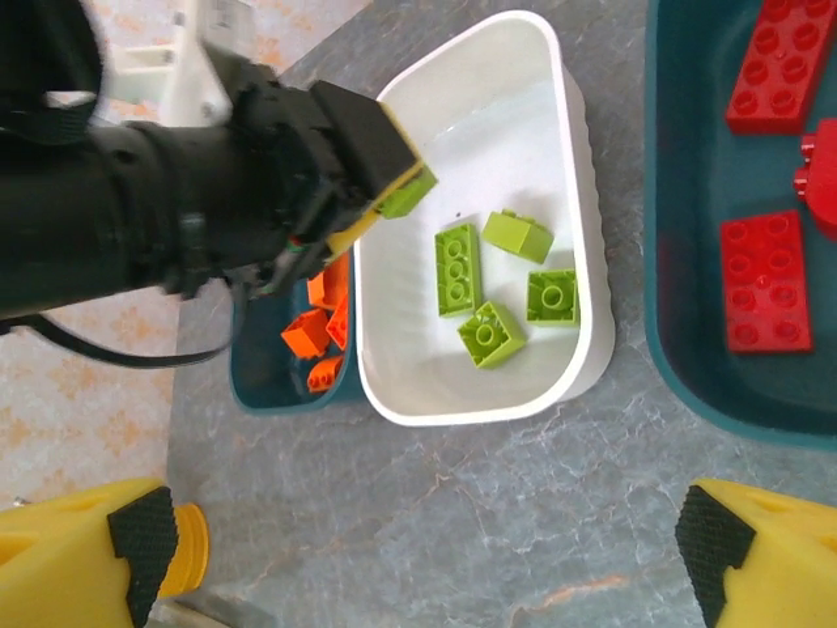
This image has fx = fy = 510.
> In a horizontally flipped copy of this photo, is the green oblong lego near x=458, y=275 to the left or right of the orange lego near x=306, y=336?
left
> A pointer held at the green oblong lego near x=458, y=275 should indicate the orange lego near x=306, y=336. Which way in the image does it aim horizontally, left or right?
left
